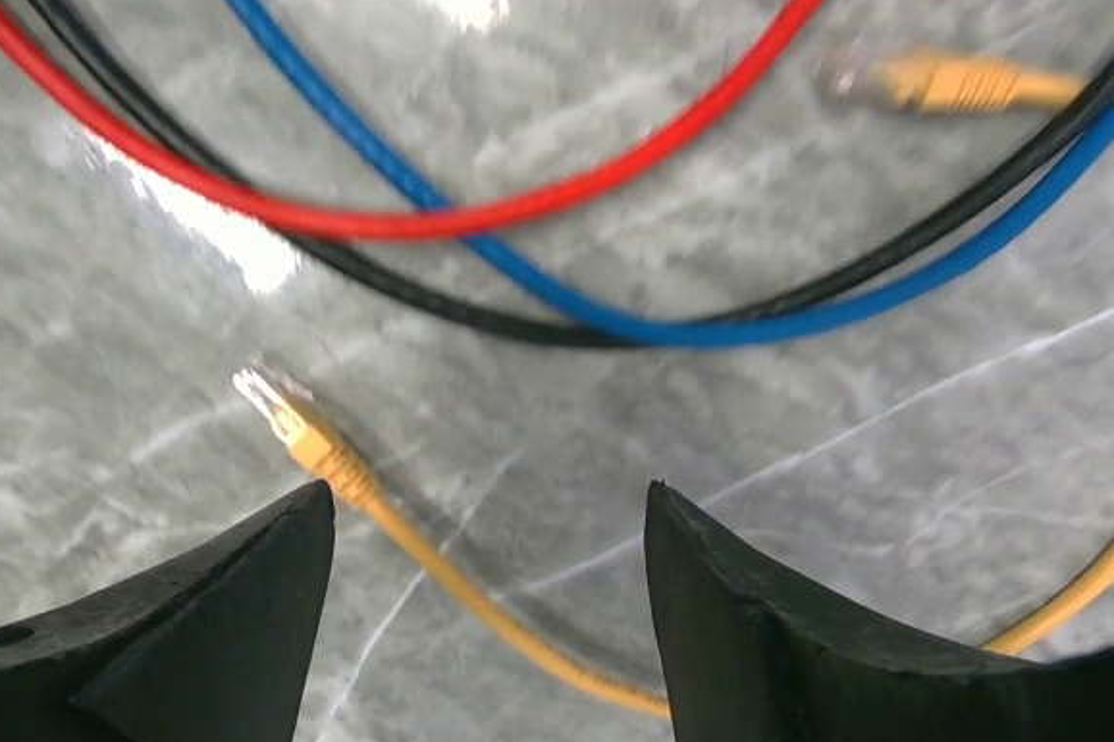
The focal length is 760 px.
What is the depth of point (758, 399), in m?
0.197
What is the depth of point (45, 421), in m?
0.191
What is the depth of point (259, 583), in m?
0.106
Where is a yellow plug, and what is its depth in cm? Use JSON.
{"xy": [928, 79], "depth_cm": 17.3}
